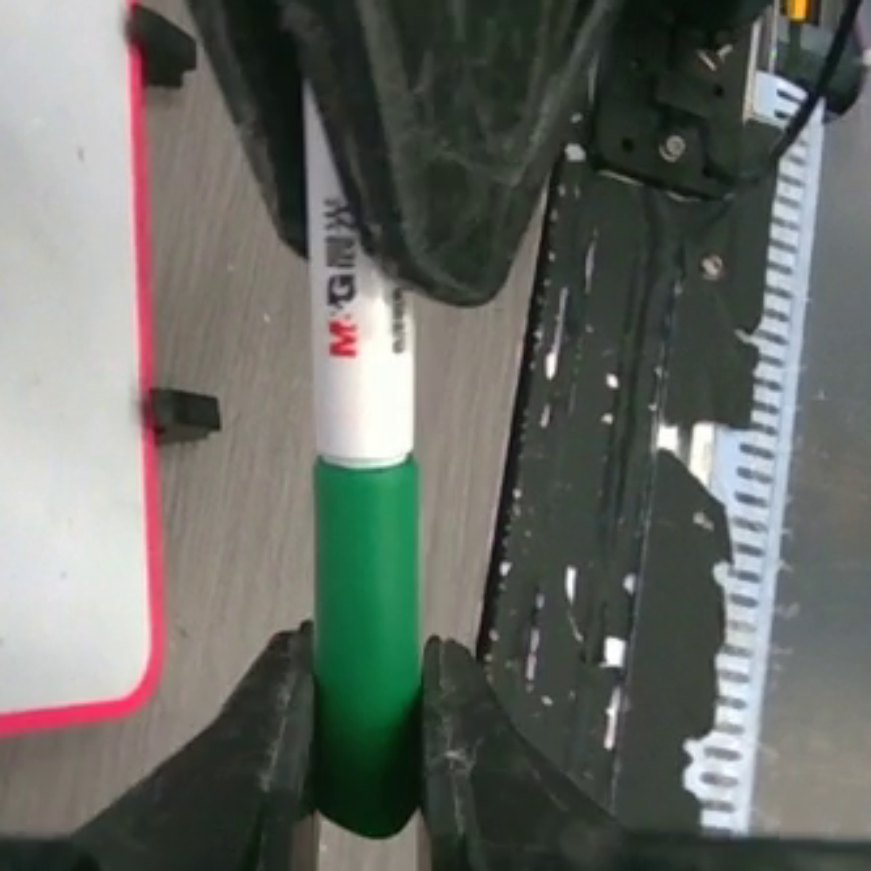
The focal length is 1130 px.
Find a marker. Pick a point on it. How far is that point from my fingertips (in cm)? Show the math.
Where the fingertips would meet: pixel (361, 661), depth ≈ 14.9 cm
Marker: pixel (362, 315), depth ≈ 10.9 cm
Ahead = object depth − fingertip depth = 10.9 − 14.9 = -4.0 cm
Right of the fingertips ≈ 0.1 cm
Down from the fingertips ≈ -3.8 cm
Distance = √(ahead² + right² + down²) = √((-4.0)² + 0.1² + (-3.8)²) = 5.5 cm
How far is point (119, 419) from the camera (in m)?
0.38
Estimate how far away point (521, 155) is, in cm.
10.4
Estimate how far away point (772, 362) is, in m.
0.51
